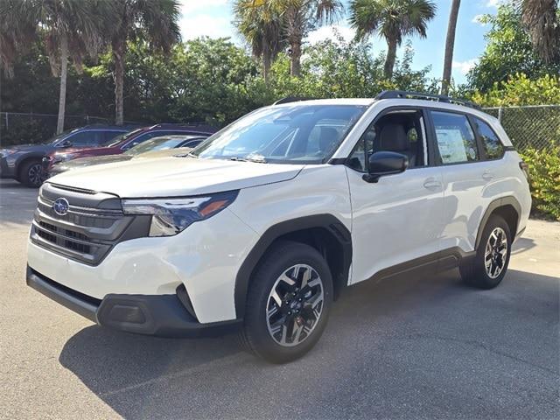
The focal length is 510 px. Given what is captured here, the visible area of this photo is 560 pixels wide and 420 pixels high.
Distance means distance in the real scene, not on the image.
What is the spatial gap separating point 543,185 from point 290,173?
7.27 meters

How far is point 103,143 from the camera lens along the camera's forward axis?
13.4 metres

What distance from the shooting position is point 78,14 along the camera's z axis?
16.1 metres

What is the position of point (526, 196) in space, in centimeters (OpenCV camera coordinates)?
(271, -15, 561)

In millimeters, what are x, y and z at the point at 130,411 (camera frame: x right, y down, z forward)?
(-822, 1112, 2807)

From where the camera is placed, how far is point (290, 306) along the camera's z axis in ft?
10.9

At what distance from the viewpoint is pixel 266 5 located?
1839cm

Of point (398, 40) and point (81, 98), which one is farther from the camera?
point (81, 98)

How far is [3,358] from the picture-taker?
337cm

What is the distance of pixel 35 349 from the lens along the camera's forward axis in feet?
11.6

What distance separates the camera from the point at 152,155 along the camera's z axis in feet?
26.1

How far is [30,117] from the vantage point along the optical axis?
765 inches

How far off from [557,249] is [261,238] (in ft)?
18.9

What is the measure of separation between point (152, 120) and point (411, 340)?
1882 centimetres

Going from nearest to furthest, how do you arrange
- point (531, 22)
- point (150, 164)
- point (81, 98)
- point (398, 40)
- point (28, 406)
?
1. point (28, 406)
2. point (150, 164)
3. point (531, 22)
4. point (398, 40)
5. point (81, 98)

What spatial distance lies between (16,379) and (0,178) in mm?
11485

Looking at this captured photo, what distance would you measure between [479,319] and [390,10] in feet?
49.5

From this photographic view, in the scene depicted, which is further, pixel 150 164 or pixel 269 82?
pixel 269 82

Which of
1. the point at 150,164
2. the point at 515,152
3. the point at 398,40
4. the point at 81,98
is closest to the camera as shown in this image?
the point at 150,164

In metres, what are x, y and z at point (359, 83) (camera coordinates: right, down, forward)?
(2.36, -3.77, 15.20)

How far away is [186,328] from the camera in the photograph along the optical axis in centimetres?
284

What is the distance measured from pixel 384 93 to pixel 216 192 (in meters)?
2.02

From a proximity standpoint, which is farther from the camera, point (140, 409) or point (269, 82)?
point (269, 82)
